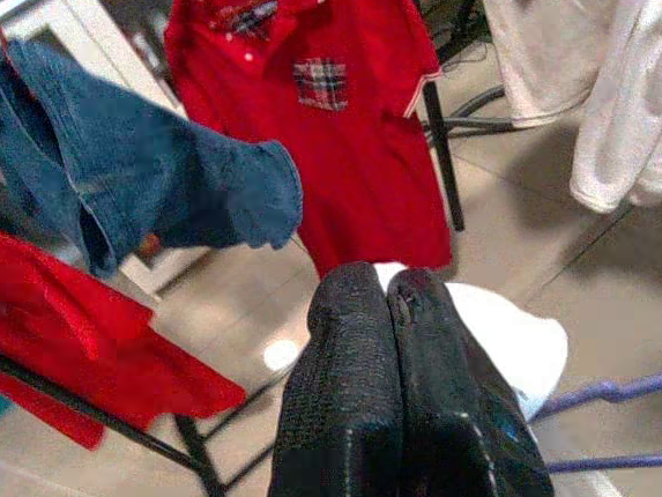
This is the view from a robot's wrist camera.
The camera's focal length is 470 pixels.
- camera depth of pixel (193, 148): 59.5 cm
- pixel (657, 131) z-depth: 50.1 cm
- pixel (196, 215) depth estimate: 68.9 cm
- Distance (pixel (118, 392), pixel (657, 131)): 85.4 cm
